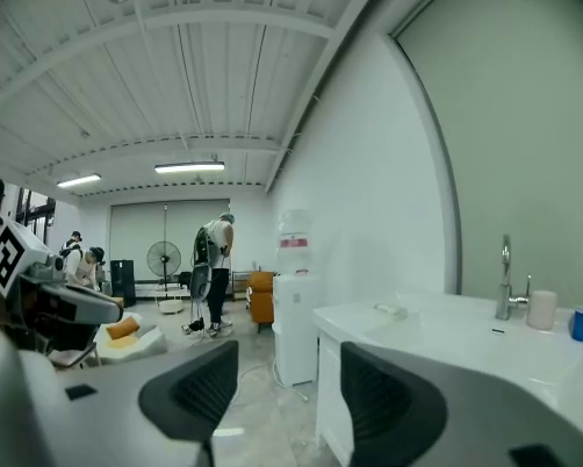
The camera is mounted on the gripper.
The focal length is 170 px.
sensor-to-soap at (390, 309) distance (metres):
0.56
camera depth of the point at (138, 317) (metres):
1.54
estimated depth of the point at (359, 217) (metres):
1.20
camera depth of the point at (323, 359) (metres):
0.58
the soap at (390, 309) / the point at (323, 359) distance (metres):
0.33
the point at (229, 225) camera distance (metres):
2.11
